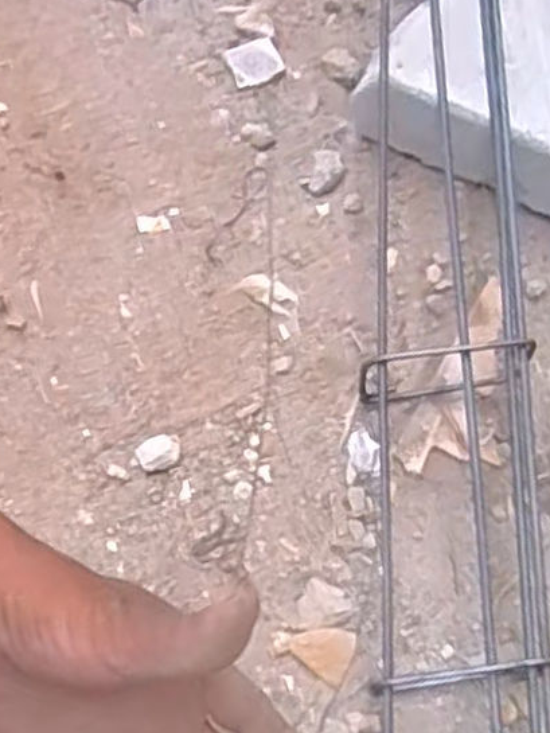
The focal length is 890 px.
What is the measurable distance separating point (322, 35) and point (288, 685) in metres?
0.533

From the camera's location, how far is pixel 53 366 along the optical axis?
26.14 inches

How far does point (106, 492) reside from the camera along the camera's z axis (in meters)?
0.623

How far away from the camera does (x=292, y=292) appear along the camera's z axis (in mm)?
690

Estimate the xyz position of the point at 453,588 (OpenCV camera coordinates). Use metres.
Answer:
(0.125, 0.156, 0.607)

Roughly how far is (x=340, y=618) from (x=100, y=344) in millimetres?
269

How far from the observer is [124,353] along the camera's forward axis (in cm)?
67.0

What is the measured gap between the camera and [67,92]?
0.760 meters

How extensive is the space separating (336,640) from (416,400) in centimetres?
18.5

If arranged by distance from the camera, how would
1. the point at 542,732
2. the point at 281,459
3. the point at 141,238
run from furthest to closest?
1. the point at 141,238
2. the point at 281,459
3. the point at 542,732

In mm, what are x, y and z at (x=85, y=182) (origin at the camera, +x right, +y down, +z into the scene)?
(-150, -143, 728)

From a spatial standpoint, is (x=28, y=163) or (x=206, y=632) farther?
(x=28, y=163)

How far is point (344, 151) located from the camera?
0.742 metres

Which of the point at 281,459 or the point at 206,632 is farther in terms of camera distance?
the point at 281,459

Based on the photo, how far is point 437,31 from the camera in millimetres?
686

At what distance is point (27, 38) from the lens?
0.779 m

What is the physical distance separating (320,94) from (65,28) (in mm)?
221

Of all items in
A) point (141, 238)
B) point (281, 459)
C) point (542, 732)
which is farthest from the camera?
point (141, 238)

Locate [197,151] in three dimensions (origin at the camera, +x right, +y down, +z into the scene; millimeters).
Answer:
(-63, -169, 741)

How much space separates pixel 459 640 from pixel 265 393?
0.225 metres

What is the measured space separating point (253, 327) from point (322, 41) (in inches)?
10.58

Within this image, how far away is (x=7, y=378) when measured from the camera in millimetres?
659
